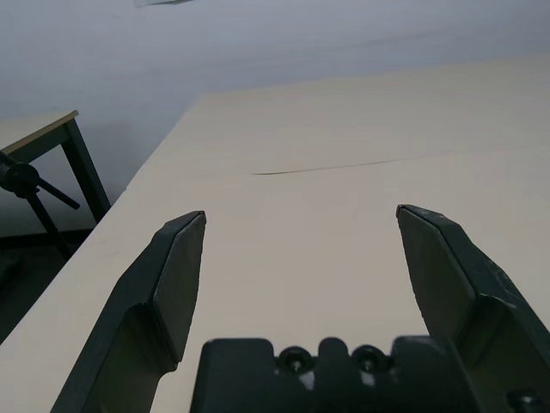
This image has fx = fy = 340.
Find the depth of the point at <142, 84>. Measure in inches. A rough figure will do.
The point at <142, 84> sits about 46 in away.
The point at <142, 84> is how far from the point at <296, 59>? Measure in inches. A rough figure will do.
Around 21 in.
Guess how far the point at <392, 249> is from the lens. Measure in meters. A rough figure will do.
Looks like 0.31 m.
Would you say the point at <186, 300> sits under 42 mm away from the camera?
No.
